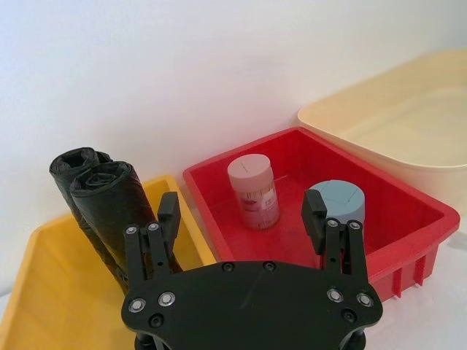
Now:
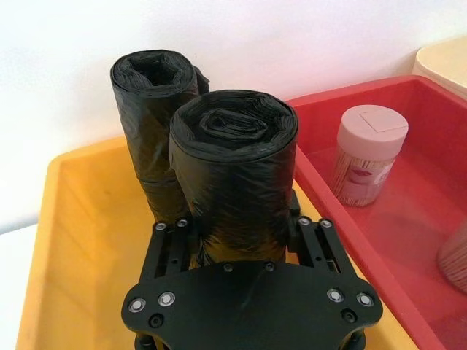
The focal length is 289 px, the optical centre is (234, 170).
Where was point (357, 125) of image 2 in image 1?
[236, 170]
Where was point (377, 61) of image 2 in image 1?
[274, 120]
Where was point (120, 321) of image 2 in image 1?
[79, 341]
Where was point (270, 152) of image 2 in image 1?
[105, 189]
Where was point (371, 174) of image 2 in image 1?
[256, 202]
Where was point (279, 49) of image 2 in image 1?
[191, 128]
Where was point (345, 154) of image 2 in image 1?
[236, 191]
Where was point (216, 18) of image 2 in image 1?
[138, 118]
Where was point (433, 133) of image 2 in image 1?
[314, 165]
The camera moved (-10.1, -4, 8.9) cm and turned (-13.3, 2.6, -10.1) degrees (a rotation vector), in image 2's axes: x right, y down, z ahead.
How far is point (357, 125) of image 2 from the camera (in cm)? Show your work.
Match in image 1: (236, 170)
Lens distortion: small
Corrected for the turn = (236, 170) rotated by (13.3, -2.6, 10.1) degrees = (229, 101)
Disparity in x = 229 - 357 = -128 px
Pixels from centre = 229 - 234 = -5 px
Depth = (focal length * move right - pixels from centre * move ahead) / disparity = (289 * (-10.1) - (-5) * 8.9) / (-128) = (-2918.9 - (-44.5)) / (-128) = -2874.4 / (-128) = 22.5 cm
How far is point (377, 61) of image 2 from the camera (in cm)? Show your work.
Match in image 1: (274, 120)
Lens distortion: small
Corrected for the turn = (274, 120) rotated by (13.3, -2.6, 10.1) degrees = (278, 55)
Disparity in x = 278 - 377 = -99 px
Pixels from centre = 278 - 234 = 44 px
Depth = (focal length * move right - pixels from centre * move ahead) / disparity = (289 * (-10.1) - 44 * 8.9) / (-99) = (-2918.9 - 391.6) / (-99) = -3310.5 / (-99) = 33.4 cm
